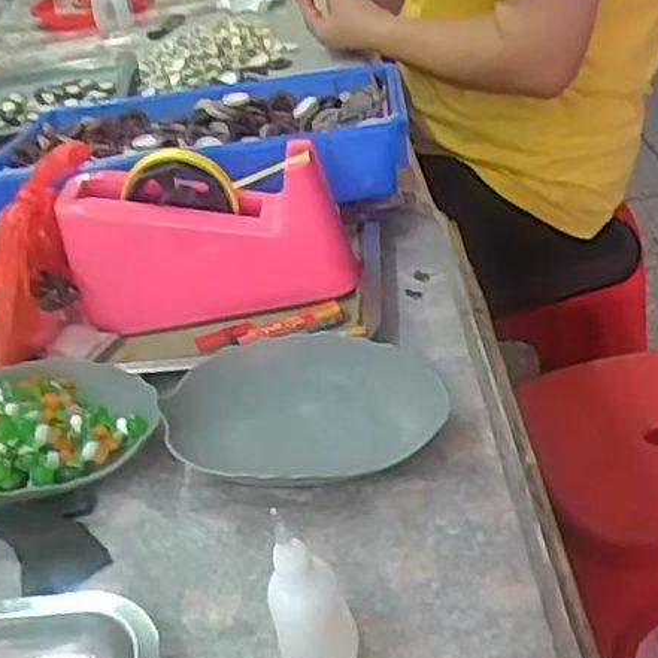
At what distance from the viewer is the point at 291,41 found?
44.32 inches

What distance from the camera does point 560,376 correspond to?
959 mm

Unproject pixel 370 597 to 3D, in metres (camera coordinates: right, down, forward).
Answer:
(0.021, 0.132, 0.433)

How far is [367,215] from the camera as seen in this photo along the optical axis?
702 millimetres

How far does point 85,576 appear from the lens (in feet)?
1.530

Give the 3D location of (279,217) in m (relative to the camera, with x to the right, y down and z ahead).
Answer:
(-0.034, -0.077, 0.616)

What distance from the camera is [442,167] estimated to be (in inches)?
42.30

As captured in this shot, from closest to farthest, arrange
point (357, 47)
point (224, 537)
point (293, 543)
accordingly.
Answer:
point (293, 543), point (224, 537), point (357, 47)

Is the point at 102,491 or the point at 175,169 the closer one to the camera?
the point at 102,491

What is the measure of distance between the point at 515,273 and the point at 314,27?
387mm

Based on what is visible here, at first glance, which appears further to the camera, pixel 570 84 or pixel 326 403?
pixel 570 84

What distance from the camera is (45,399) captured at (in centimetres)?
53.6

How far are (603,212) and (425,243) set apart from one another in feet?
1.605

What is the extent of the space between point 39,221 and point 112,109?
306mm

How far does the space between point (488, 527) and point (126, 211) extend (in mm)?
323

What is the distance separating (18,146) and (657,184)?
66.12 inches

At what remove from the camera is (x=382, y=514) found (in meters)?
0.474

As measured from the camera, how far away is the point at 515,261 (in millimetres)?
1121

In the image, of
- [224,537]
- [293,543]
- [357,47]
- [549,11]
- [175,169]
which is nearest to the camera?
[293,543]

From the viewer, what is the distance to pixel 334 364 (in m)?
0.555

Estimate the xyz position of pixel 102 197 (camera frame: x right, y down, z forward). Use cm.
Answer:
(-15.8, -9.2, 61.8)

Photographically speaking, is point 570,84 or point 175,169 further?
point 570,84

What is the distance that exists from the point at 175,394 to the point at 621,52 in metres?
0.698
